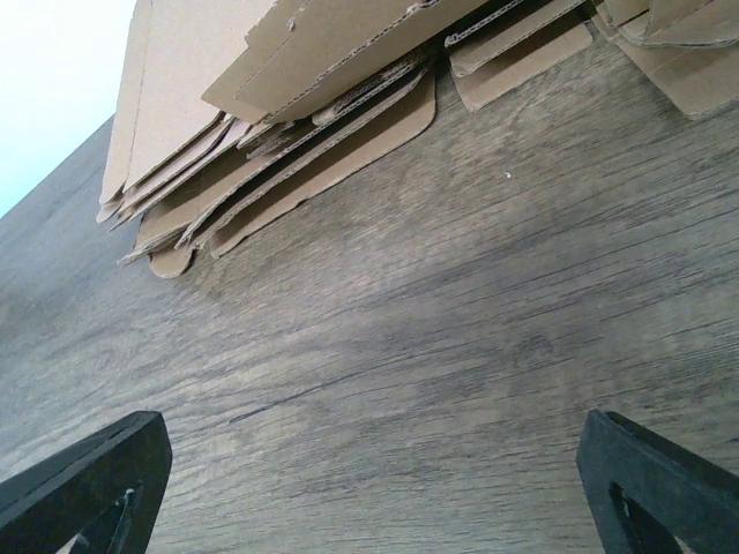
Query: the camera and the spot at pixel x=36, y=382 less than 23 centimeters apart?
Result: Nope.
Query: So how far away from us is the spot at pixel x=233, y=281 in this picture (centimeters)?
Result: 25.5
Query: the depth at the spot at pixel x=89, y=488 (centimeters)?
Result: 7.4
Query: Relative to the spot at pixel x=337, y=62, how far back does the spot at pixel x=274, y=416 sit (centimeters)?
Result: 3.1
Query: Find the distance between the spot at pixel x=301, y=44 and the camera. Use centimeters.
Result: 15.9
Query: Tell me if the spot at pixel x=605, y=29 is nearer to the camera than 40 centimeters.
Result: Yep.
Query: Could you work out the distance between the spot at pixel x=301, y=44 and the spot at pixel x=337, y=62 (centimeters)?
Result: 1.5
